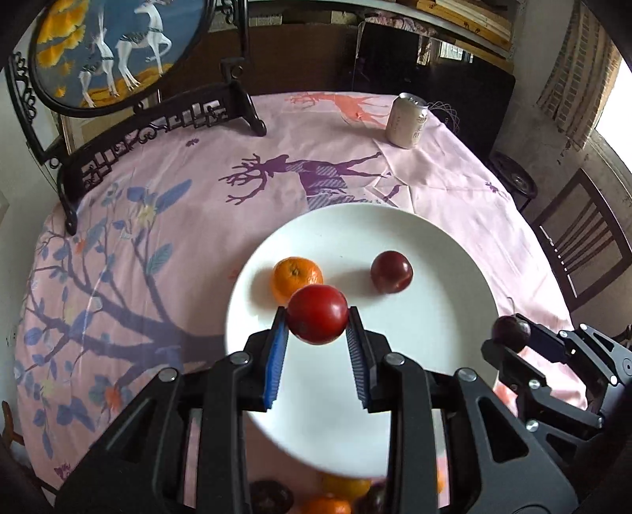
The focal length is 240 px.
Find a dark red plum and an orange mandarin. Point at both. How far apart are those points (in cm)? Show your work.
Dark red plum: at (392, 271), depth ≈ 20.4 cm
Orange mandarin: at (296, 277), depth ≈ 19.3 cm
Gap in the image plane ≈ 8.1 cm
Depth gap = 20.4 - 19.3 = 1.1 cm
Total distance = √(gap in the image plane² + depth gap²) = √(8.1² + 1.1²) = 8.2 cm
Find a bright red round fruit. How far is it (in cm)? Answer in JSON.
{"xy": [317, 319], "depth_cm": 10.5}
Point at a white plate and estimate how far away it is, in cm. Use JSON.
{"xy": [446, 316], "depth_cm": 21.8}
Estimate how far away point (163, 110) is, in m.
0.289
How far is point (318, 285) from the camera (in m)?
0.117
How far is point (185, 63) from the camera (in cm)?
25.7
